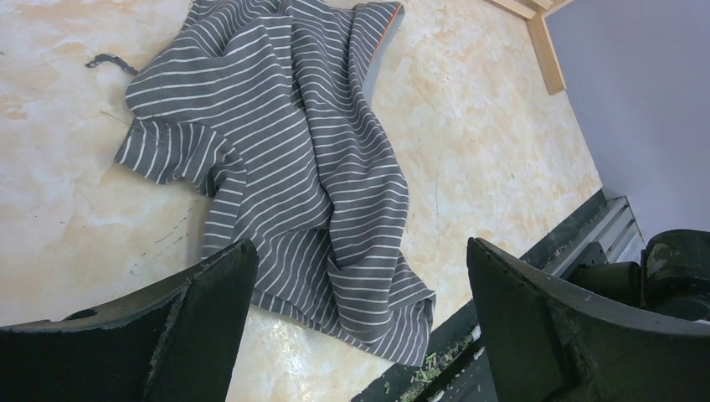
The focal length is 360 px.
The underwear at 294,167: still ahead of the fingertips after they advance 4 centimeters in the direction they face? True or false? true
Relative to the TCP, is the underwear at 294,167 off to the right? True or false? false
